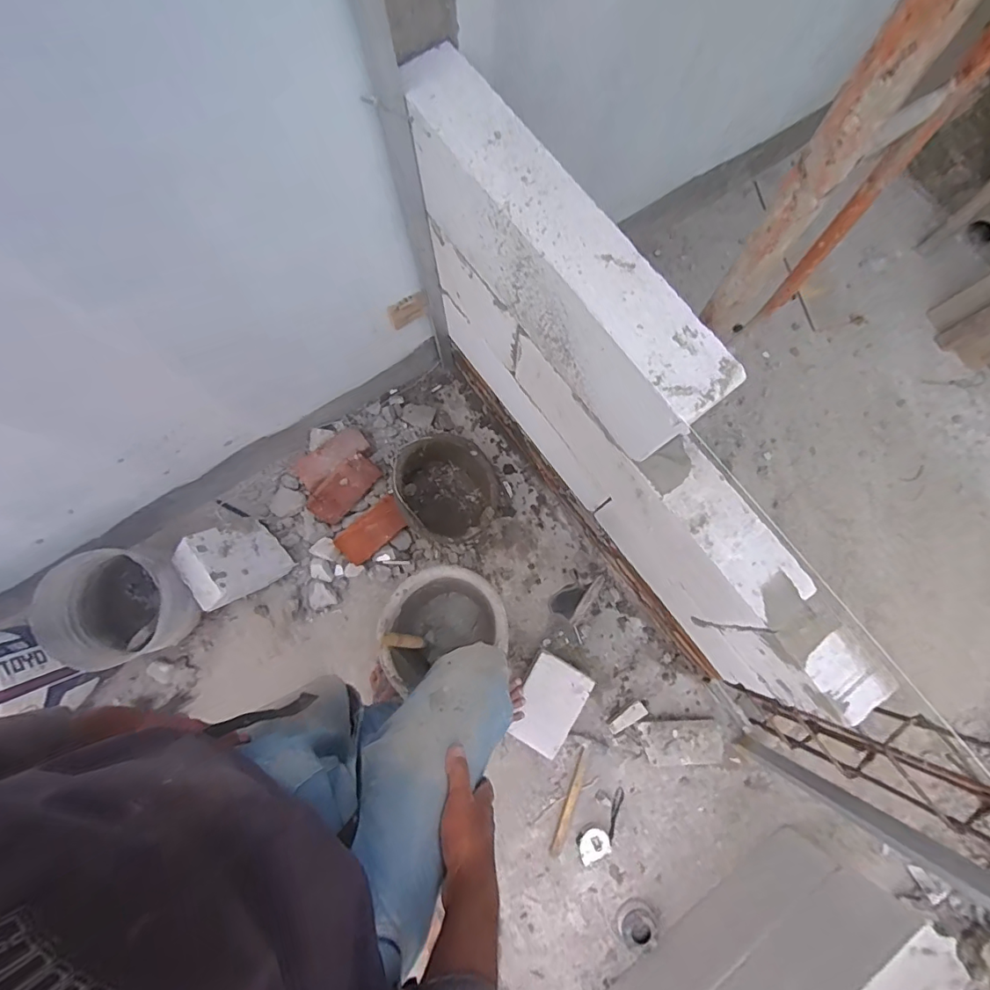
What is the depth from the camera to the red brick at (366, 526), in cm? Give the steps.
Edges: (341, 555), (399, 506)
Physical size parallel to the image plane ≈ 19.1 cm
Size in pixels = √((399 - 341)² + (555 - 506)²) = 76 px
Focal length ≈ 500 px
Distance = focal length · physical size / size in pixels = 500 · 19.1 / 76 = 125.7 cm
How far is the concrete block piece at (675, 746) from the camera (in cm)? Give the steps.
Edges: (640, 743), (724, 740)
Physical size parallel to the image plane ≈ 20.2 cm
Size in pixels = √((724 - 640)² + (743 - 740)²) = 84 px
Distance = focal length · physical size / size in pixels = 500 · 20.2 / 84 = 120.2 cm
